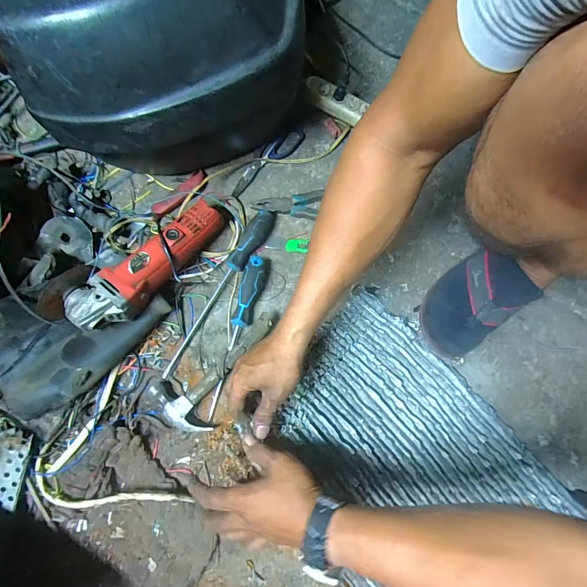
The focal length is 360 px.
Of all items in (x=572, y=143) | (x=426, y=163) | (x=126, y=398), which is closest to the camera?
(x=572, y=143)

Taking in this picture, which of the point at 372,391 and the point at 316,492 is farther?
the point at 372,391

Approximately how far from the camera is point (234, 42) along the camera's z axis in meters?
0.416

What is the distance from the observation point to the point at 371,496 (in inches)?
18.36

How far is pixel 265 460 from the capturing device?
39.9 cm

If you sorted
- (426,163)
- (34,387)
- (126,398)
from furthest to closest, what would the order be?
(126,398) → (34,387) → (426,163)

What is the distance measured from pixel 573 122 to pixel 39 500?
672mm

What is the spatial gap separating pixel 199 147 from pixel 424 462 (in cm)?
56.4

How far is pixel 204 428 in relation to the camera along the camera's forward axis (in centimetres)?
50.8

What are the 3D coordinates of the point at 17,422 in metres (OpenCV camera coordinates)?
(-0.380, 0.178, 0.486)

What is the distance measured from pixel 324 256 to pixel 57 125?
0.384 m

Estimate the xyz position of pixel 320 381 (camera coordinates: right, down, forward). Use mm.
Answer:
(40, 127, 513)

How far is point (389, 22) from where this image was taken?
0.751 m

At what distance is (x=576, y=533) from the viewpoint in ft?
0.802

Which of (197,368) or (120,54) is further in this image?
(197,368)

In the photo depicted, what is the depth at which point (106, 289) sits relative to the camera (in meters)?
0.481

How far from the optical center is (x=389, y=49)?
73.1cm

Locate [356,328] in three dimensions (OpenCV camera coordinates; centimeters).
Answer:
(9.8, 5.5, 56.0)

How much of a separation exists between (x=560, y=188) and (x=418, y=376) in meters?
0.400

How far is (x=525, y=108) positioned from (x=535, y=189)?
0.135 ft

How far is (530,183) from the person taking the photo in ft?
0.605

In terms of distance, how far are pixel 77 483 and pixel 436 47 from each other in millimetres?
625

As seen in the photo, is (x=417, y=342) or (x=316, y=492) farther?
(x=417, y=342)
